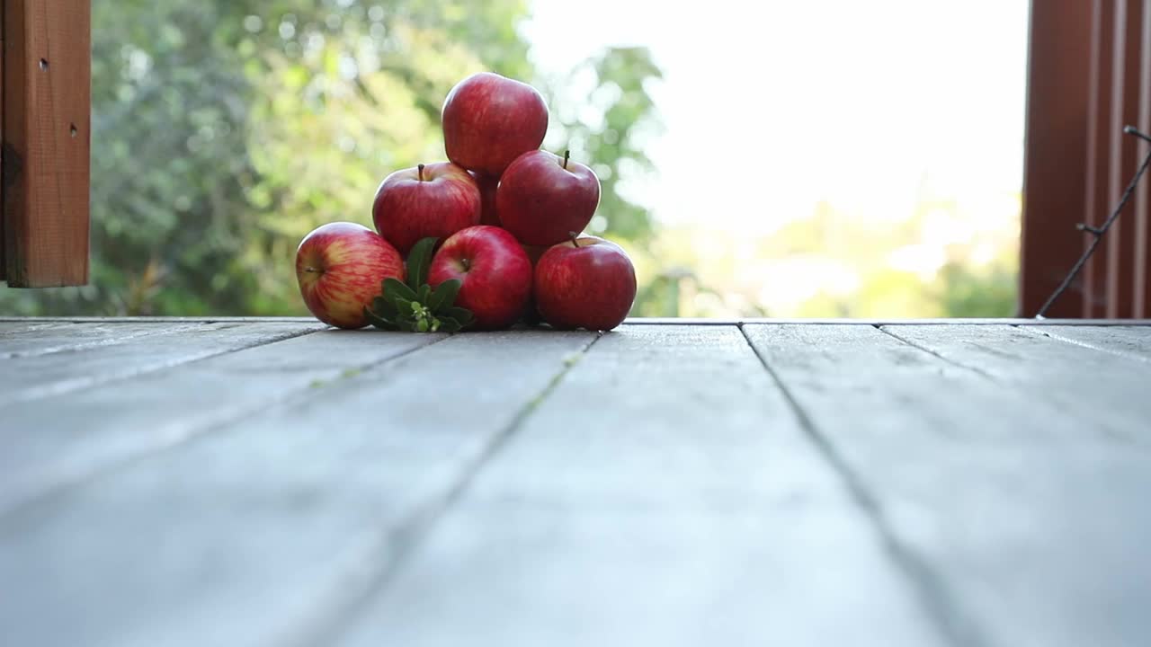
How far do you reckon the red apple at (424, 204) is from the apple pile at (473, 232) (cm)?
4.4

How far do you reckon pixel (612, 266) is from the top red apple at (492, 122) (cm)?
14.9

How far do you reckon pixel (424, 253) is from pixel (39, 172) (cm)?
27.2

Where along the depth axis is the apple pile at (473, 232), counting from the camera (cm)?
106.9

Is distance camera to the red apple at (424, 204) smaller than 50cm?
No.

